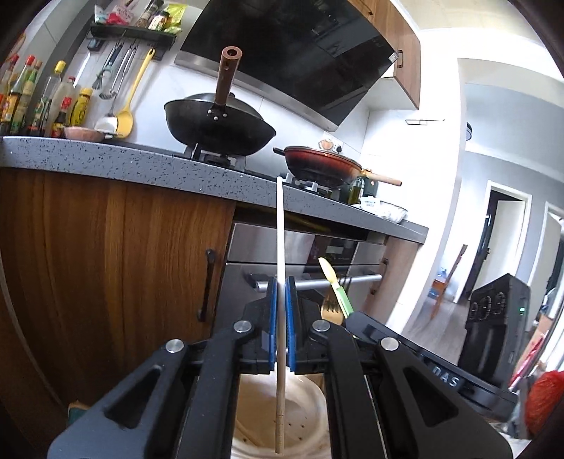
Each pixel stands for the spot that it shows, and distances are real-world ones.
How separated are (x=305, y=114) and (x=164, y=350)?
1134 millimetres

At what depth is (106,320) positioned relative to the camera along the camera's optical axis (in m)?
0.277

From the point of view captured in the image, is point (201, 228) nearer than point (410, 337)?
Yes

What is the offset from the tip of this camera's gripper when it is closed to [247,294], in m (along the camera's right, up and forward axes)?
(-0.066, -0.097, 0.310)

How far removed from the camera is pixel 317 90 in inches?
34.76

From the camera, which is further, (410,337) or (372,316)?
(410,337)

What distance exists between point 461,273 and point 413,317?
2579 mm

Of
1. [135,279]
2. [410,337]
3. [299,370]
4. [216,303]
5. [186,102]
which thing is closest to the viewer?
[299,370]

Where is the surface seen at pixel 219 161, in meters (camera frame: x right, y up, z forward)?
(-0.181, 0.212, 0.615)

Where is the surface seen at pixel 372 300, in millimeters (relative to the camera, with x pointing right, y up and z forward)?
(395, -292, 825)

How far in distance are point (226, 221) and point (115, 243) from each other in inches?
7.63

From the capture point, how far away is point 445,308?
2.264m

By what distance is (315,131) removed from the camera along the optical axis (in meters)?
1.101

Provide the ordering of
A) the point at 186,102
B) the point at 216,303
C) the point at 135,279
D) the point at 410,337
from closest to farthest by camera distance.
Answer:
1. the point at 135,279
2. the point at 216,303
3. the point at 186,102
4. the point at 410,337

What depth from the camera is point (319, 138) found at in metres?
1.131

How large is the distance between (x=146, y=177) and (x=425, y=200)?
1.223 metres

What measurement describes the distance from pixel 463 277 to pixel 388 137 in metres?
2.955

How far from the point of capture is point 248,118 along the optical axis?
1.622 feet

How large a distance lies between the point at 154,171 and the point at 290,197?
23.5 cm

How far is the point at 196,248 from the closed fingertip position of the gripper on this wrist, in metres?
0.259

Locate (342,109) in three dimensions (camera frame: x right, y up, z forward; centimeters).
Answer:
(33.6, 65.2, 99.6)

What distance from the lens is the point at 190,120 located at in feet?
1.512

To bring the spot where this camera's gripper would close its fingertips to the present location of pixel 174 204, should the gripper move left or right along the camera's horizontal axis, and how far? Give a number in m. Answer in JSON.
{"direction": "left", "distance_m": 0.162}

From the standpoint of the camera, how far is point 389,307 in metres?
1.003

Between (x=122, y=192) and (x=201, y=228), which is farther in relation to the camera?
(x=201, y=228)

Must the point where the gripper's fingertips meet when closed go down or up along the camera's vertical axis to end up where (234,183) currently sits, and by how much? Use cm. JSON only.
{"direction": "up", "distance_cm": 10.9}

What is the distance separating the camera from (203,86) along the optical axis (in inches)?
28.33
